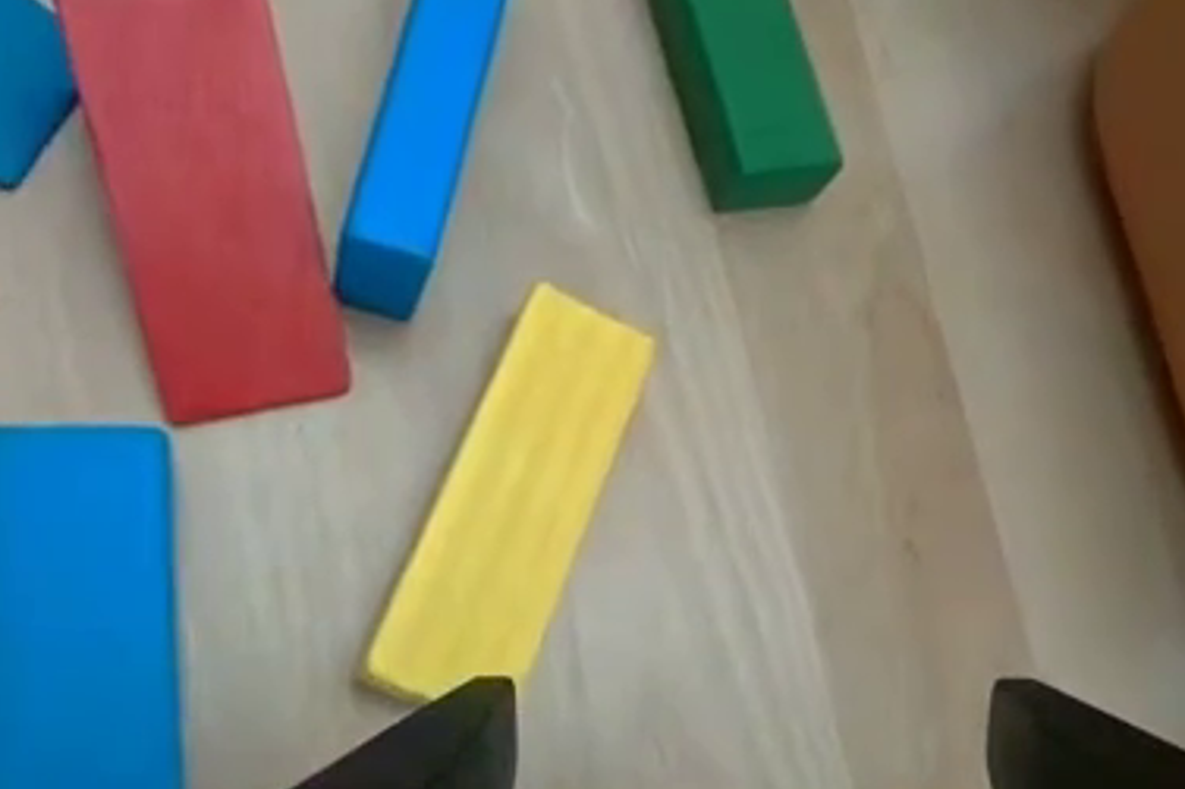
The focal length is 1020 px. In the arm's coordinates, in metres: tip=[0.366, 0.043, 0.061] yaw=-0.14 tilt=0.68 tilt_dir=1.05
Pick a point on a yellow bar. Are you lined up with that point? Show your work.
Yellow bar: at (510, 485)
Going straight down, the gripper lands at: (605, 744)
Offset right in the picture: about -0.021 m
Offset up in the picture: about 0.039 m
Picture right, in the arm's axes = (cos(yaw), sin(yaw)) = (cos(-0.14), sin(-0.14)) = (0.990, -0.140)
Picture up, in the arm's axes = (-sin(yaw), cos(yaw)) = (0.140, 0.990)
Move = offset right * picture right + offset up * picture up = -0.021 * (0.990, -0.140) + 0.039 * (0.140, 0.990) = (-0.015, 0.042) m
New position = tip + move = (0.366, 0.043) + (-0.015, 0.042) = (0.351, 0.085) m
Length of the move = sqrt((-0.015)^2 + 0.042^2) = 0.045 m
Lined up (within 0.02 m)? 0.045 >= 0.02, so no
